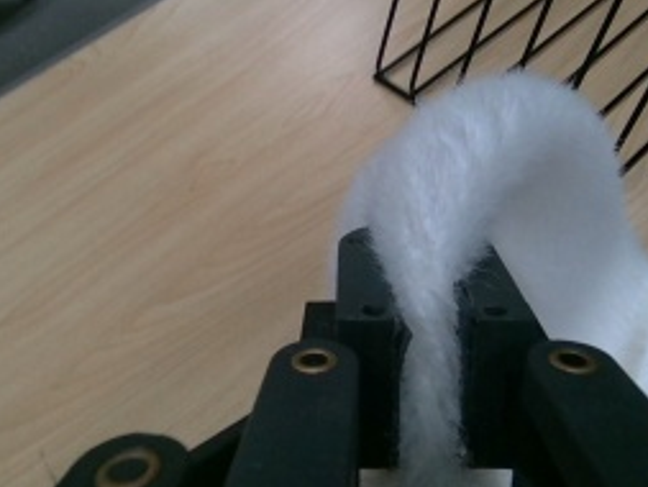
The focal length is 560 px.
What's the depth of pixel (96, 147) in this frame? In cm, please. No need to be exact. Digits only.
37
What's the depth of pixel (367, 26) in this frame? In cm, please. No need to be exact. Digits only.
39
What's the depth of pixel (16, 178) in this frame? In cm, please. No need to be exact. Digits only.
37
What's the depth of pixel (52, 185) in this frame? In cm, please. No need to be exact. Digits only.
36
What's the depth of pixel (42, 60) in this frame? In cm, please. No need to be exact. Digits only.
146
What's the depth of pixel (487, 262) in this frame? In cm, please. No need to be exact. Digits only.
10
